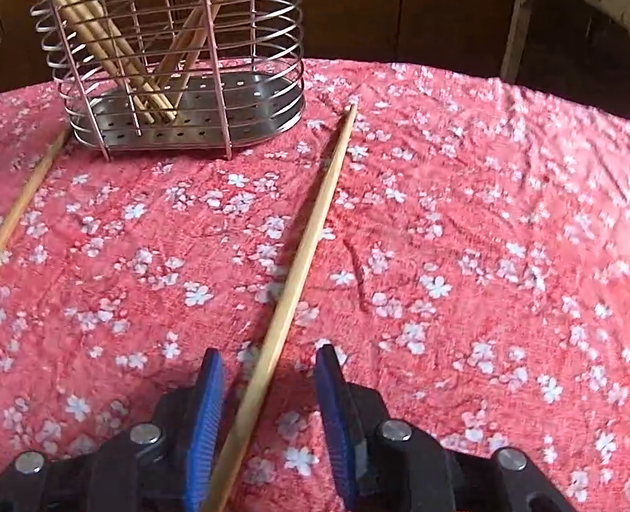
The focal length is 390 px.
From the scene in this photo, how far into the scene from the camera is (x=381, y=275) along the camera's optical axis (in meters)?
0.153

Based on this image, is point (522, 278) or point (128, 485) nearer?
point (128, 485)

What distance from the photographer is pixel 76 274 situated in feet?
0.476

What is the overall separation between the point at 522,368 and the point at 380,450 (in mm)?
85

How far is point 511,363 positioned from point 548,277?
0.054 metres

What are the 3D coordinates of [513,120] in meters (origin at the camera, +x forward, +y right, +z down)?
(0.246, 0.147, -0.098)

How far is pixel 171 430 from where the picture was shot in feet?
0.253

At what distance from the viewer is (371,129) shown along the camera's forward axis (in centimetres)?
22.1

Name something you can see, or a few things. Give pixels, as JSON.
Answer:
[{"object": "wire utensil basket", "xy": [170, 49]}, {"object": "carved wooden stand", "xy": [620, 43]}]

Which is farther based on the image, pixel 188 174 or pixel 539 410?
pixel 188 174

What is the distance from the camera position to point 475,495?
0.065 metres

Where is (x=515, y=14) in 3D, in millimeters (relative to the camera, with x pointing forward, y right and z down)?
(986, 689, -793)

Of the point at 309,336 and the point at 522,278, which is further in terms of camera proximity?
the point at 522,278

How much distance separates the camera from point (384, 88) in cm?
25.7

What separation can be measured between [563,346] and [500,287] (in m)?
0.039

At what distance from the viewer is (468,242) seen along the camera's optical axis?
0.169 meters

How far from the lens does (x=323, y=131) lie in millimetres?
216

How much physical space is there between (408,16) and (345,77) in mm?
1101
